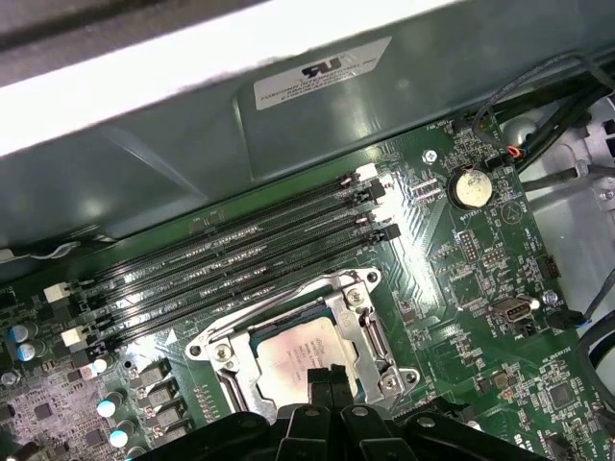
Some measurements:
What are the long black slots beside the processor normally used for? They hold the computer's memory modules.
What depth does the camera see the metal-framed socket located at (359,317) at, in millimetres? I'd say 189 mm.
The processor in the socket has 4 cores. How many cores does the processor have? 4 cores
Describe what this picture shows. A black gripper is over a green motherboard inside a metal computer case, with a processor in its socket, memory slots and some cables in view.
Could you tell me how far apart the metal-framed socket located at (359,317) and the spot at (330,129) really are, in millimetres? Just about 97 mm.
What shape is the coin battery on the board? Round and flat
